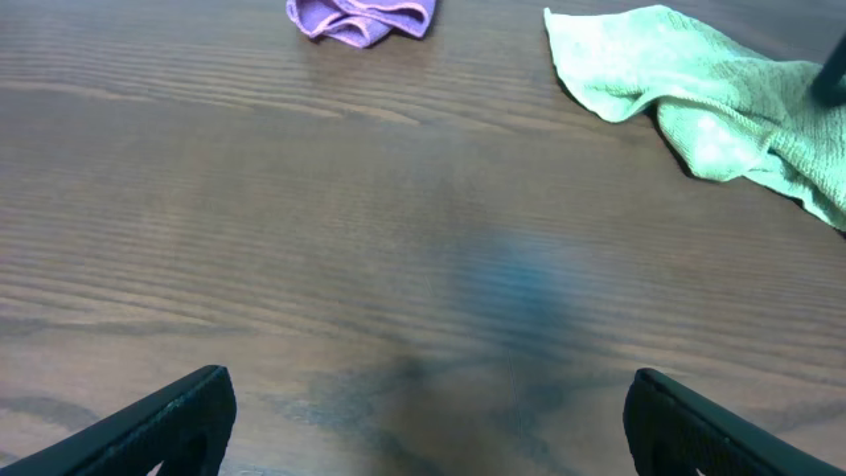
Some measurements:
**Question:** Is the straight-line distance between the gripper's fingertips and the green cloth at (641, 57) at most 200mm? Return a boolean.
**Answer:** False

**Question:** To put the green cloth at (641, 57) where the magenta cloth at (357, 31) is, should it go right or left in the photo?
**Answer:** Left.

